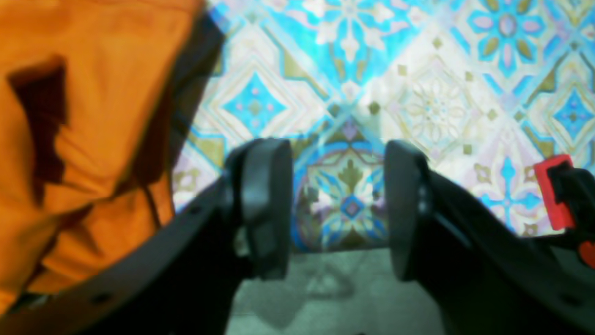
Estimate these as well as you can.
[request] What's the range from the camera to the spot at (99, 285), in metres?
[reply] 0.061 m
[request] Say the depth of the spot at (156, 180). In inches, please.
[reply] 7.9 in
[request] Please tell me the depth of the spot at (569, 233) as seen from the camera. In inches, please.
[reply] 9.0 in
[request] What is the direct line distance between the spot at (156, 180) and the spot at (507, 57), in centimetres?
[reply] 26.0 cm
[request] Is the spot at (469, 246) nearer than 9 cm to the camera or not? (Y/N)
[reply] Y
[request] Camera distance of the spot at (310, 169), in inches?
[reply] 8.5 in
